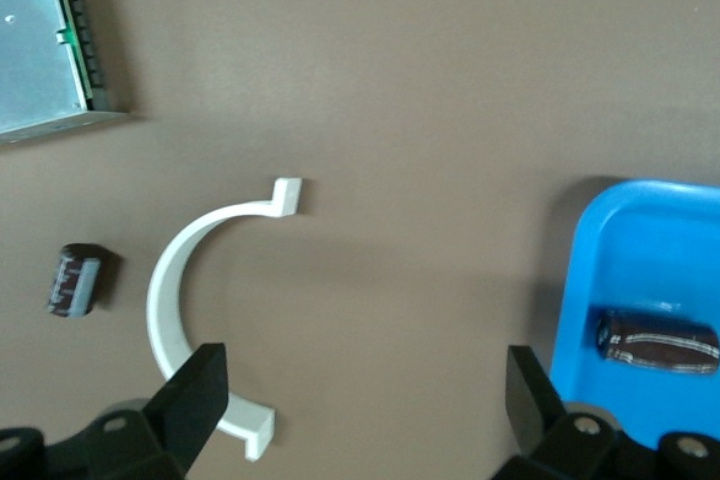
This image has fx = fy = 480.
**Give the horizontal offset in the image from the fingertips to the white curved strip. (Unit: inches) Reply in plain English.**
Seen from the wrist camera, the white curved strip is offset from the fingertips by 3.7 in left.

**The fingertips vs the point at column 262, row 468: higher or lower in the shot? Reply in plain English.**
The fingertips are higher in the shot.

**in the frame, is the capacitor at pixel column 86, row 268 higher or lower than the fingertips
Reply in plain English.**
In the frame, the capacitor at pixel column 86, row 268 appears higher than the fingertips.

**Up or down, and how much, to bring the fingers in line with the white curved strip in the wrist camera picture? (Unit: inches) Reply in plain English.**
To line the gripper up with the white curved strip in its own frame, it must move 4.5 in down.

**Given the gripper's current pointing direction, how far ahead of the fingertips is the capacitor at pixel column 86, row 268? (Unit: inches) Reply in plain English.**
Measured along the approach axis, the fingertips are short of the capacitor at pixel column 86, row 268 by 6.5 in.

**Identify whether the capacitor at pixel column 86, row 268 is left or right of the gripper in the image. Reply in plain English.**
For alignment with the capacitor at pixel column 86, row 268, the direction of travel is left.

